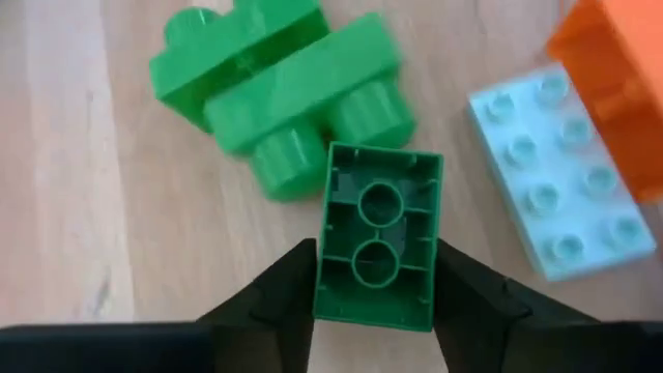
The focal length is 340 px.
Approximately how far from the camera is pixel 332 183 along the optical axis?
9.6 cm

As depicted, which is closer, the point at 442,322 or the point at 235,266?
the point at 442,322

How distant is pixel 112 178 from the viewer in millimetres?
148

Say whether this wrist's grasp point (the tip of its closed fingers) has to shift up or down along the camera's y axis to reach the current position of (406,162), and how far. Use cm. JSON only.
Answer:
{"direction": "up", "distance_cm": 2.7}

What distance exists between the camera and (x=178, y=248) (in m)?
0.136

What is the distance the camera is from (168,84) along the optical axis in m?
0.112

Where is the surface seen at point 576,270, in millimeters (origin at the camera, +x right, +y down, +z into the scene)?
(72, 24, 98)

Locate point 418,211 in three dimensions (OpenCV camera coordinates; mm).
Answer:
(23, 6, 92)

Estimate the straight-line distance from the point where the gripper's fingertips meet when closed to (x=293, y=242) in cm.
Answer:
3.1

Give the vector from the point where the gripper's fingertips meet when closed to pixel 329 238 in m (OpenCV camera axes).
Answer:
(-0.011, -0.005, -0.013)

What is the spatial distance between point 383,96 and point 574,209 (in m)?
0.067

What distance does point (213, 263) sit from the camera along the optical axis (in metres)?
0.132

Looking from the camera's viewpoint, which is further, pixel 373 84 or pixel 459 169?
pixel 459 169

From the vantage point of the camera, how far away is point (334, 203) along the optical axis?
0.095 meters

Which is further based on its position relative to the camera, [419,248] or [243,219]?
[243,219]

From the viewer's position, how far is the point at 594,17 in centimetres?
9.2

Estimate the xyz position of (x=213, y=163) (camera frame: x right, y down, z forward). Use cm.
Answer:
(-5.0, -1.1, 14.0)

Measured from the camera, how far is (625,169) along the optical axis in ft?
0.325

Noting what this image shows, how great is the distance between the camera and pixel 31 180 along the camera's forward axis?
15.8cm

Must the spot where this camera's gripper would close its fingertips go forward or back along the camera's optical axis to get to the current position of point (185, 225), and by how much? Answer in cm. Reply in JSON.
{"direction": "forward", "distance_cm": 2.8}

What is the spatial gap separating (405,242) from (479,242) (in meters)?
0.034

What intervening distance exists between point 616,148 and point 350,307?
9.2 cm

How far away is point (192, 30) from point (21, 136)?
0.391 ft

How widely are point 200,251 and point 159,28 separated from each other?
108 mm

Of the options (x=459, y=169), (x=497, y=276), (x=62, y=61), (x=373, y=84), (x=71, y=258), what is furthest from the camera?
(x=62, y=61)

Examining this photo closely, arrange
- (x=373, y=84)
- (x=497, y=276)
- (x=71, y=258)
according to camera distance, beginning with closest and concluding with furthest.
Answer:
1. (x=497, y=276)
2. (x=373, y=84)
3. (x=71, y=258)

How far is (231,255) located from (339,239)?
0.182 ft
